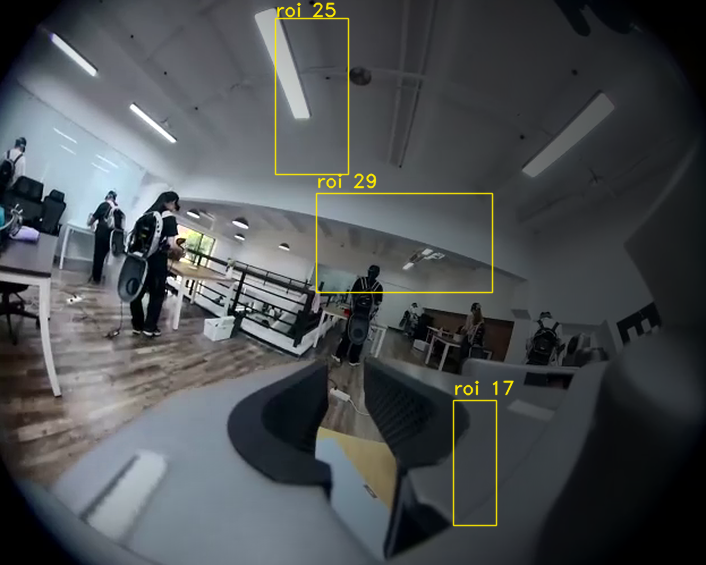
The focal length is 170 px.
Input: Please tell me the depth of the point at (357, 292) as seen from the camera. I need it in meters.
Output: 2.71 m from the camera.
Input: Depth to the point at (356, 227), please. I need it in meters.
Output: Approximately 2.62 m.
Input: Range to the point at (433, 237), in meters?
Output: Close to 2.48 m.
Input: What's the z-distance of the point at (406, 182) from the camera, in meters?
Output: Roughly 2.56 m from the viewpoint.
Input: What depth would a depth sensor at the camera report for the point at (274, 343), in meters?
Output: The camera is 2.37 m from the point at (274, 343).
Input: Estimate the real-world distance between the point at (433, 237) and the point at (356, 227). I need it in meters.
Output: Around 1.22 m, point to point.
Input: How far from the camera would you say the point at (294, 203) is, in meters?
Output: Estimated at 2.64 m.
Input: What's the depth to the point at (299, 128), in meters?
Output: Roughly 2.29 m from the viewpoint.
